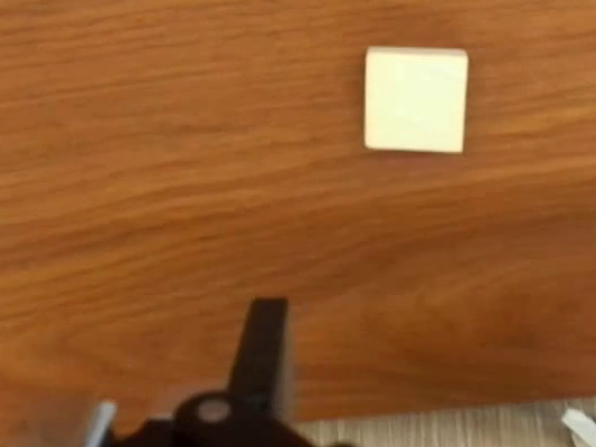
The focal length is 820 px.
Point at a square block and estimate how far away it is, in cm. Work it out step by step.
Location: (415, 77)
Opposite edges: (413, 150), (417, 48)
Size in pixels = √((417 − 413)² + (150 − 48)²) = 102 px
True size ≈ 3.2 cm
Distance from the camera = focal length × true size ÷ size in pixels = 820 × 3.2 ÷ 102 = 25.7 cm
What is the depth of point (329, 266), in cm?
28.8
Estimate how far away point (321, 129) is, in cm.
27.1
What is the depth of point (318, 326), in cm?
29.6
